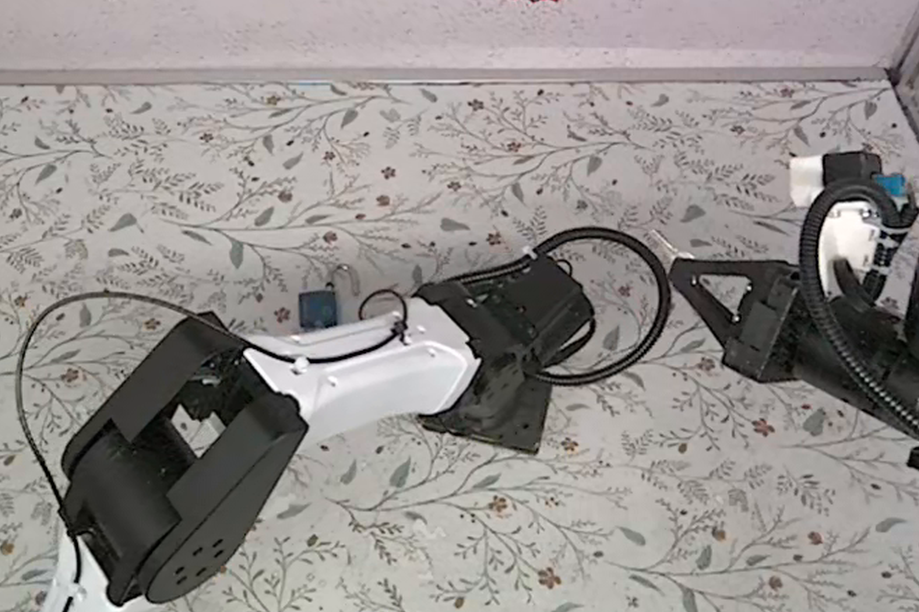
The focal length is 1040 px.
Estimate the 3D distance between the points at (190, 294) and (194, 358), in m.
0.51
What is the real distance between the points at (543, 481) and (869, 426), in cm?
30.8
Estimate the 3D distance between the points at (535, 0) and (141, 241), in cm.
52.5
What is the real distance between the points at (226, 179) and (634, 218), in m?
0.44
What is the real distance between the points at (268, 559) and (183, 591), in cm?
34.2
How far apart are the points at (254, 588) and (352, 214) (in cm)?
39.9
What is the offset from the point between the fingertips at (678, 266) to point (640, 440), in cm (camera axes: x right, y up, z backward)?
3.5, -17.9, -23.7
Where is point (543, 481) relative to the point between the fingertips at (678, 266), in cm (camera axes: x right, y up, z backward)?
-5.7, -20.9, -21.1
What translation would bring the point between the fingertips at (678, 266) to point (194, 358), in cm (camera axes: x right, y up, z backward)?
-30.2, -3.4, 16.2
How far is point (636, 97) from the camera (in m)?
1.23
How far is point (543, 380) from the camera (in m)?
0.86
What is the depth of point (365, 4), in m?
1.22
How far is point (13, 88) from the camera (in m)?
1.23
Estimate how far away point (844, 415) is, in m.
0.96
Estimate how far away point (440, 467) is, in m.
0.93
